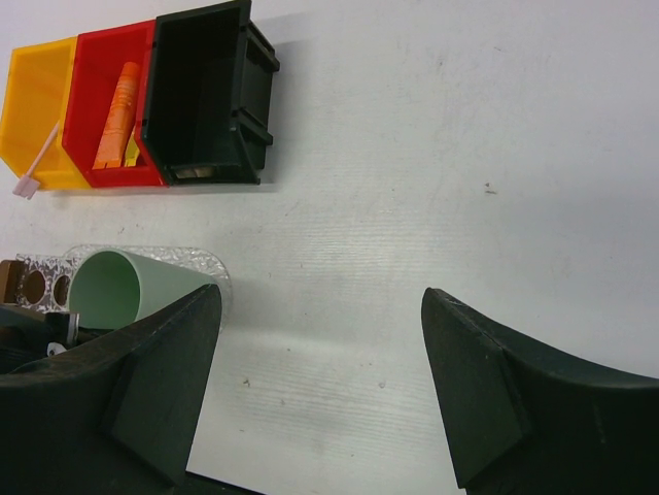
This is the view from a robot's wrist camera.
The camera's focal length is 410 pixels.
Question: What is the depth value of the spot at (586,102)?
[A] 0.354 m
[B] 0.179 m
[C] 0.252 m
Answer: [A] 0.354 m

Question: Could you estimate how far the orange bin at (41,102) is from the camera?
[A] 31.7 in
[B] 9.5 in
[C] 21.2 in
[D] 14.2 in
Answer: [C] 21.2 in

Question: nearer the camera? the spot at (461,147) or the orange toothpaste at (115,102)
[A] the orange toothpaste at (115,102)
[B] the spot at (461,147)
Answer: [B] the spot at (461,147)

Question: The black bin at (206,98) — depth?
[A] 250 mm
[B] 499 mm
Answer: [B] 499 mm

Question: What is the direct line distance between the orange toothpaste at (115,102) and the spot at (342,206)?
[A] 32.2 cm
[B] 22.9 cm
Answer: [A] 32.2 cm

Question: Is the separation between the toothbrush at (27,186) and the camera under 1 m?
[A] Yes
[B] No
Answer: [A] Yes

